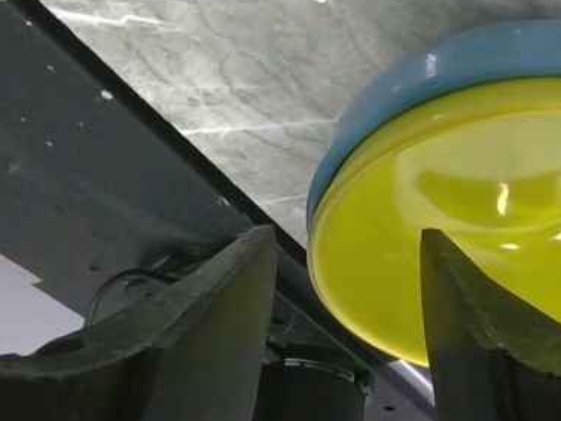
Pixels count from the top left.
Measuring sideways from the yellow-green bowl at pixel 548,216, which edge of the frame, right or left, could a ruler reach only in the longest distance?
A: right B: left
B
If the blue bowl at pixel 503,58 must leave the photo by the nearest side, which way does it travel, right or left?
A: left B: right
B
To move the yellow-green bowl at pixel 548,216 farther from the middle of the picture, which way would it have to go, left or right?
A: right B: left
A
